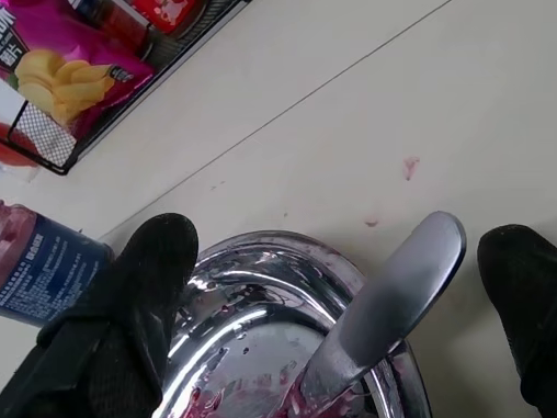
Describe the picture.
Two black gripper fingers are over a light tabletop with a shiny metal dish containing a metal utensil and reddish residue, a jar with a blue label, and a black wire basket of packaged snacks.

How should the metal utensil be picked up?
By the clean, raised handle end.

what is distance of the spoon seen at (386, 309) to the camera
77 millimetres from the camera.

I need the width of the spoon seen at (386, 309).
Probably around 12 millimetres.

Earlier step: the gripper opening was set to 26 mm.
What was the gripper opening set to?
26 mm

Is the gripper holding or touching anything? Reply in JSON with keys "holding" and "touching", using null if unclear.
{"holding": null, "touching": null}

